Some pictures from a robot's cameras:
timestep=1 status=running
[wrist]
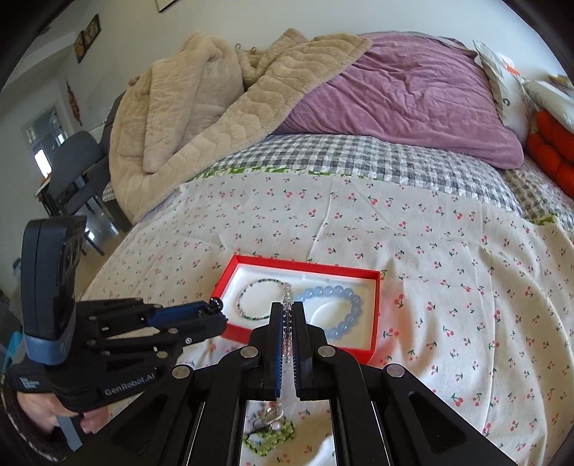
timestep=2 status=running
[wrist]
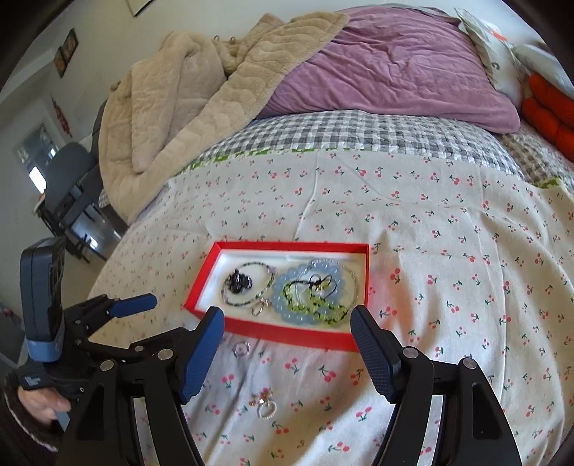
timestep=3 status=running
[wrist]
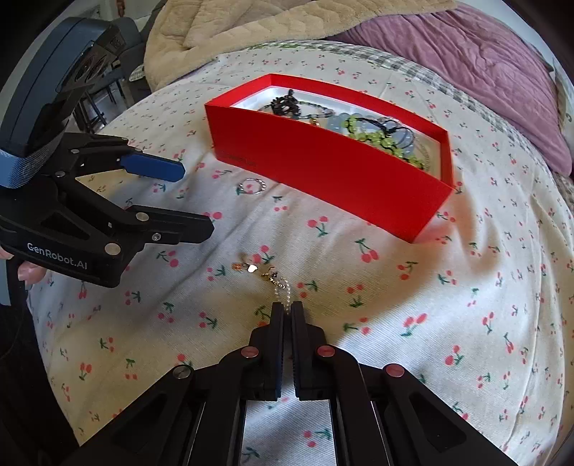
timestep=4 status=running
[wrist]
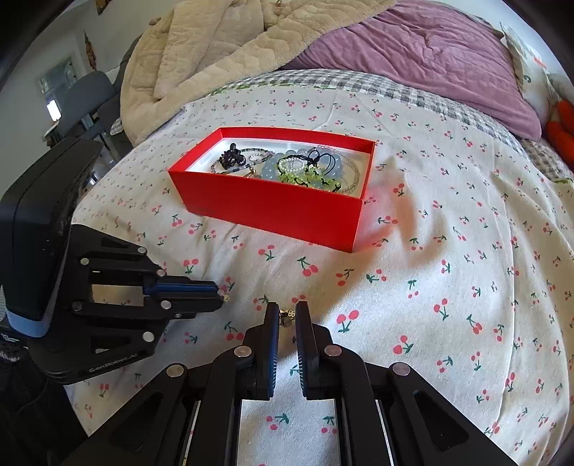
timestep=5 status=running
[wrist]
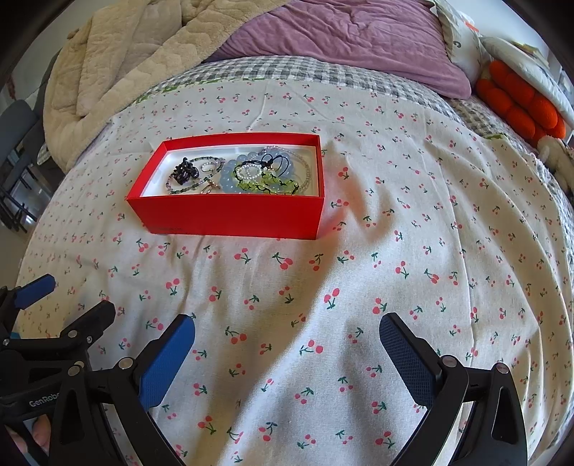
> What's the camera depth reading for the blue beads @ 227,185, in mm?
183
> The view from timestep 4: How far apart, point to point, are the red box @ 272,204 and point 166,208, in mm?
146
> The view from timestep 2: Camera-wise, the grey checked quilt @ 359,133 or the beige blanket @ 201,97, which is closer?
grey checked quilt
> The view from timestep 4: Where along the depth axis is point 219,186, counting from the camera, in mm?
171
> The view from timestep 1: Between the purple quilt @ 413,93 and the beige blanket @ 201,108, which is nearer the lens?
purple quilt
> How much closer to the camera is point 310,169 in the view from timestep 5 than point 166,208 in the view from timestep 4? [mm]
34
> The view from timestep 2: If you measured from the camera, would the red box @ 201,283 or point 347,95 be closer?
red box @ 201,283
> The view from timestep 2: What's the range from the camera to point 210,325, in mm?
93
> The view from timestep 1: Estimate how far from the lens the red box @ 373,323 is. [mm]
197
